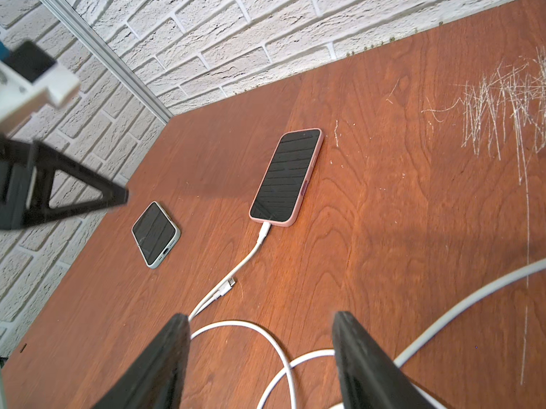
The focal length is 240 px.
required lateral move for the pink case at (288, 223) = right
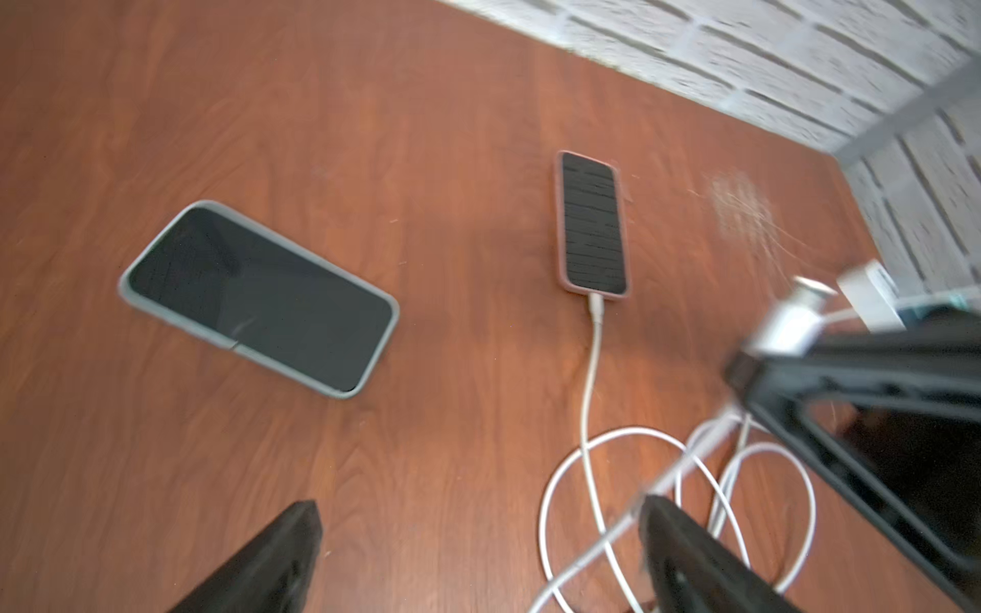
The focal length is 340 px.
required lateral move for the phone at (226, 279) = left
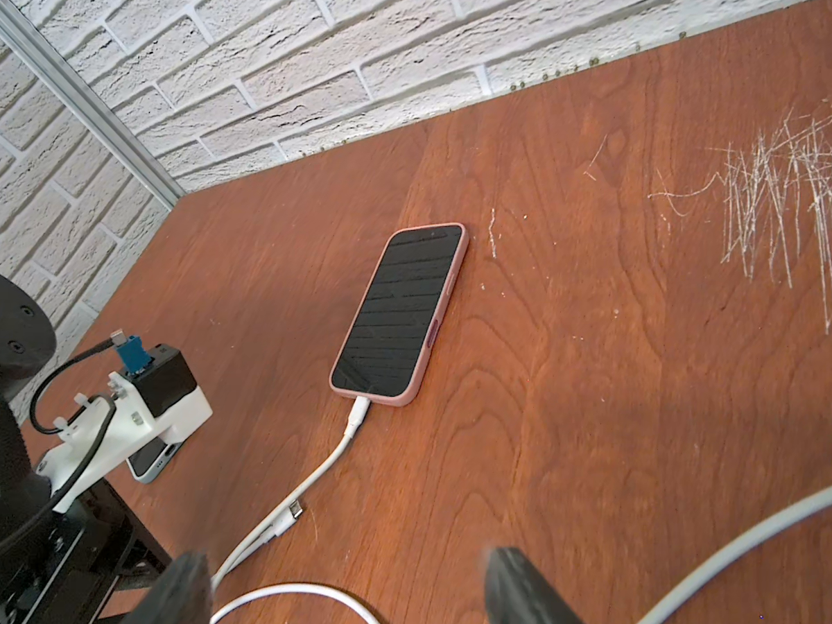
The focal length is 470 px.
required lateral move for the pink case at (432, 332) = right
